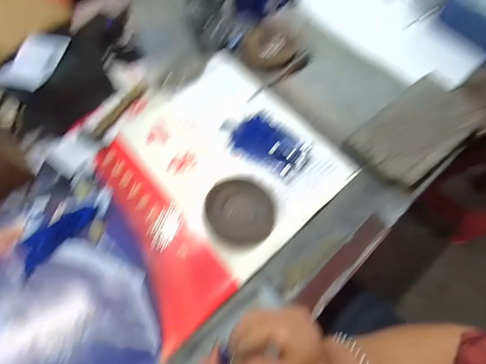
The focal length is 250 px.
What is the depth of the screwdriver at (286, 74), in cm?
51.4
